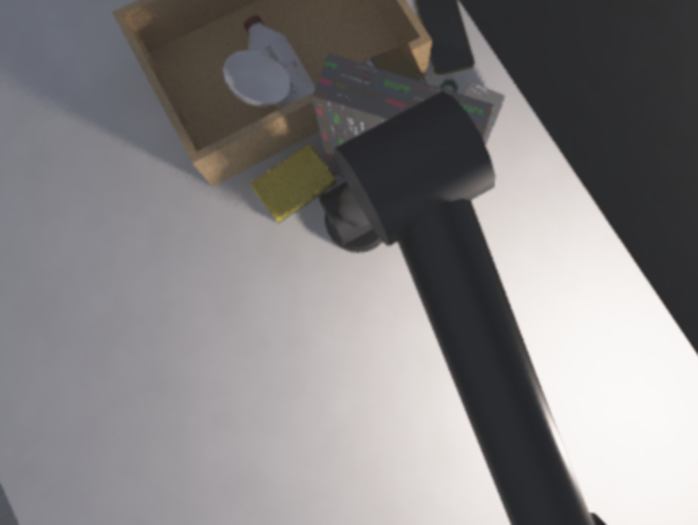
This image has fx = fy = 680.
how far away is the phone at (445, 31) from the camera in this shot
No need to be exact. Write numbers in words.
One hundred eight centimetres.
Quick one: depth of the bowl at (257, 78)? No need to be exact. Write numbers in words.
One hundred one centimetres.
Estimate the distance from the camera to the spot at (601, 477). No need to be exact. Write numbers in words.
Ninety-seven centimetres.
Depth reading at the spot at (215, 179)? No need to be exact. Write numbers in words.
One hundred three centimetres.
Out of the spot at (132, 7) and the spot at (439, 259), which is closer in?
The spot at (439, 259).
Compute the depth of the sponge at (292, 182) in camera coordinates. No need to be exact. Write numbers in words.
One hundred three centimetres.
